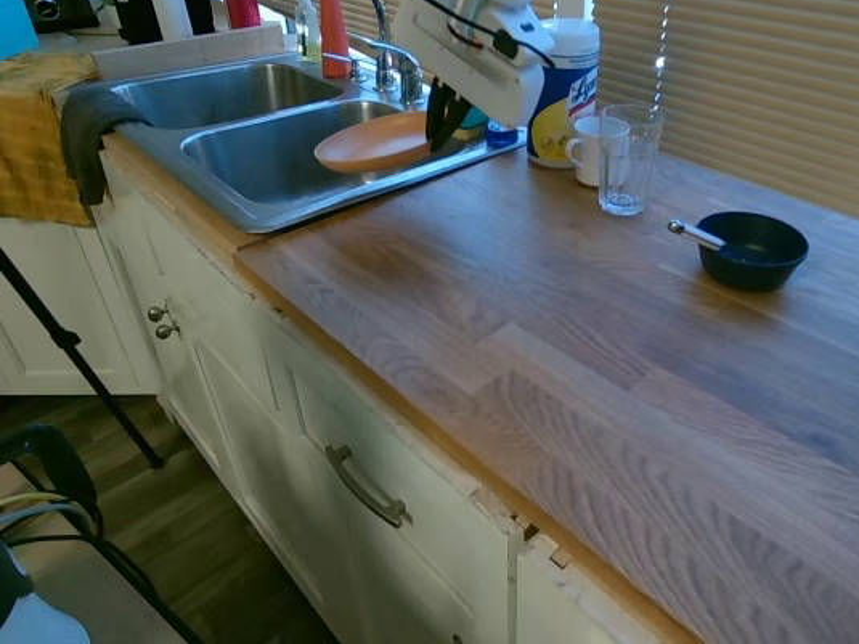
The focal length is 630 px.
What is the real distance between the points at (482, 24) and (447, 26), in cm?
6.9
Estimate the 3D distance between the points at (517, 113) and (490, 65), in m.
0.06
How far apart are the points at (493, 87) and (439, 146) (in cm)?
13.0
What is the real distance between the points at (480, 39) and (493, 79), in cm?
5.0
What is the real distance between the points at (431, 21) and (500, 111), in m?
0.13
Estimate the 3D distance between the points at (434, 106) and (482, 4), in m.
0.16
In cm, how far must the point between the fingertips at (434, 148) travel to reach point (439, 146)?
1.4
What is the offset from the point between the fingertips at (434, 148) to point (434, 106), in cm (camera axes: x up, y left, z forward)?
4.3, -0.5, -4.1
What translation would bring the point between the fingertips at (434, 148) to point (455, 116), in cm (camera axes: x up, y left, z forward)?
2.9, -3.2, -5.4
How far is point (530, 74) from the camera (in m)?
0.67
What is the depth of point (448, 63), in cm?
71.9
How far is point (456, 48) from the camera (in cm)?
70.8
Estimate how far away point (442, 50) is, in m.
0.72
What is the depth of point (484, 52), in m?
0.69
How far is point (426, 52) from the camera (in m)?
0.73
